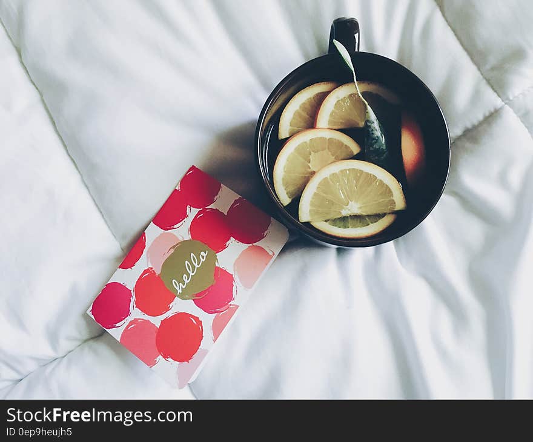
object length the lemon slice near (349,191) - 0.060 meters
the black ceramic mug near (409,103) grasp width - 0.117 meters
grip width for the red polka dot card near (187,277) - 0.076 meters
estimated depth of the lemon slice near (349,191) - 0.444 meters
est. length of the red polka dot card near (187,277) - 0.119 meters
